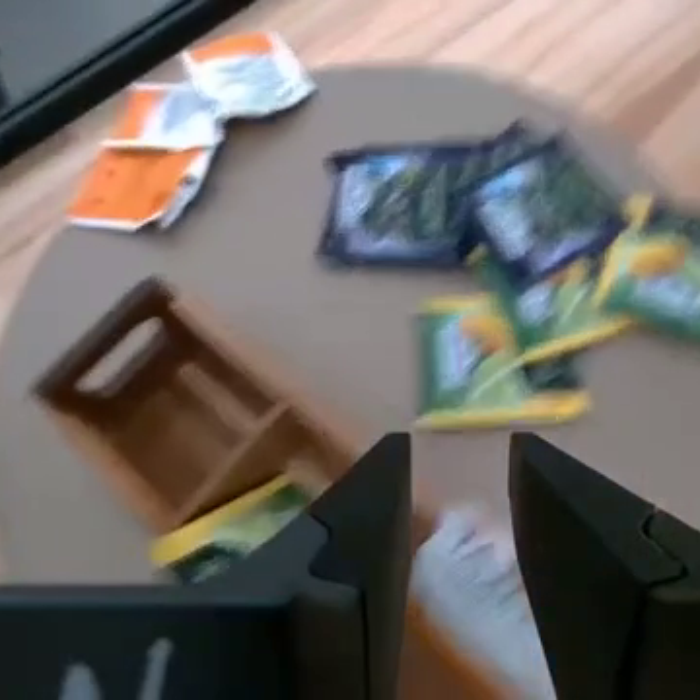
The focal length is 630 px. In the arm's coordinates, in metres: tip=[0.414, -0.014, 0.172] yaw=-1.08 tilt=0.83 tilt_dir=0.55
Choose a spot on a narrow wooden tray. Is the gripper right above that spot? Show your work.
Narrow wooden tray: at (174, 407)
Going straight down, the gripper lands at: (461, 563)
Offset right in the picture ≈ -0.136 m
Offset up in the picture ≈ 0.084 m
Picture right, in the arm's axes = (cos(yaw), sin(yaw)) = (cos(-1.08), sin(-1.08)) = (0.471, -0.882)
Picture up, in the arm's axes = (-sin(yaw), cos(yaw)) = (0.882, 0.471)
Move = offset right · picture right + offset up · picture up = -0.136 · (0.471, -0.882) + 0.084 · (0.882, 0.471) = (0.010, 0.160) m
New position = tip + move = (0.414, -0.014) + (0.010, 0.160) = (0.424, 0.146) m
Length of the move = √(0.010² + 0.160²) = 0.160 m
Lined up (within 0.02 m)? 0.160 ≥ 0.02, so no
